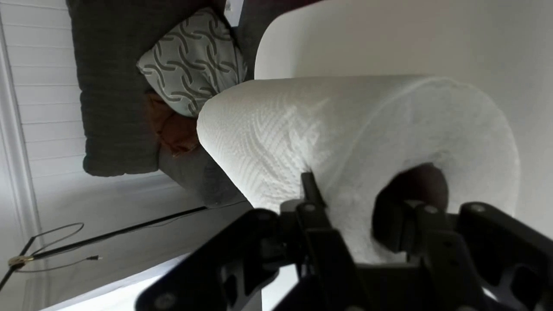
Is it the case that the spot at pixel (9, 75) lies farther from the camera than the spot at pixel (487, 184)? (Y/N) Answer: Y.
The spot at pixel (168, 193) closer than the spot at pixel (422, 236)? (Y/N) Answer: N.
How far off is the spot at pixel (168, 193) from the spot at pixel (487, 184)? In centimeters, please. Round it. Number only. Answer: 188
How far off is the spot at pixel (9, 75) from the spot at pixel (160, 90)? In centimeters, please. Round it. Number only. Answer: 76
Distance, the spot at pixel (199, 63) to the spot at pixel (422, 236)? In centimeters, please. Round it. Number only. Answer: 125
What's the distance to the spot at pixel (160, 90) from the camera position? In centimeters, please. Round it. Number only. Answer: 127
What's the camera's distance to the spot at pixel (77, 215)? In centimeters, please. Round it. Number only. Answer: 168
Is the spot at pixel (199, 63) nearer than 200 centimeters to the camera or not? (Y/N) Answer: Y.
